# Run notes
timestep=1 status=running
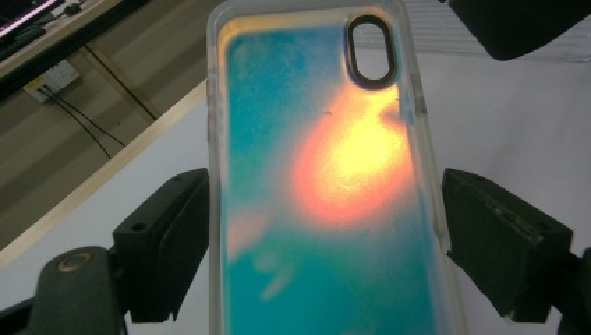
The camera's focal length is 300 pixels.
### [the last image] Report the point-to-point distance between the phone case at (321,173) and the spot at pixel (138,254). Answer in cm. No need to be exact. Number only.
5

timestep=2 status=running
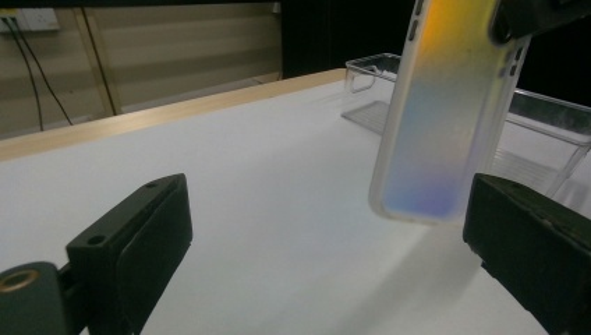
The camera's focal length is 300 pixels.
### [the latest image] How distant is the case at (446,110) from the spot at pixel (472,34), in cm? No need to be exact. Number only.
4

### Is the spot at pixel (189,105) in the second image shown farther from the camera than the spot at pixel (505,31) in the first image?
Yes

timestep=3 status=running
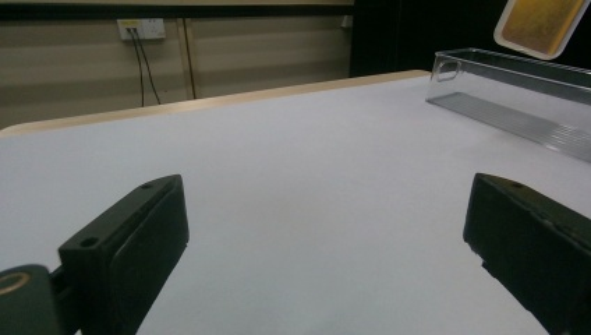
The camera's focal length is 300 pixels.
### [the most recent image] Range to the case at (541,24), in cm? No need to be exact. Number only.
29

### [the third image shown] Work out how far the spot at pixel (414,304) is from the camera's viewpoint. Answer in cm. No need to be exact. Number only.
18

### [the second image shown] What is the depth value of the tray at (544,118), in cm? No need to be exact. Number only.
32

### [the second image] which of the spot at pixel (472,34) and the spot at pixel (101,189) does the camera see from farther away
spot at pixel (101,189)

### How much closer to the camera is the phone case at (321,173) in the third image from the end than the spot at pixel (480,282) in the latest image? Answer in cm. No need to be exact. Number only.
10

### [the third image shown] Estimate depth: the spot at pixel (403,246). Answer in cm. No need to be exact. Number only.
21

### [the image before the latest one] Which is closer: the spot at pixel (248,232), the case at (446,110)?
case at (446,110)

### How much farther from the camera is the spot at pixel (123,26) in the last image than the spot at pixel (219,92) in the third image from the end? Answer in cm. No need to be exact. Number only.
109

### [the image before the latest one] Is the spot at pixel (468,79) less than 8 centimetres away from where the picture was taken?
No

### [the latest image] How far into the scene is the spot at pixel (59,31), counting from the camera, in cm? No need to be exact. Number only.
110

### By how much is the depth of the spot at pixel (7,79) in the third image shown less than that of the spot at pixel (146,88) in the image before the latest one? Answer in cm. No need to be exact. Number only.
33

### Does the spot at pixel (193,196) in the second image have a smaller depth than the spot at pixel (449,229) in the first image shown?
No

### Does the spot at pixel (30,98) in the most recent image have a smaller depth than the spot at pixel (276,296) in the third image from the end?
No

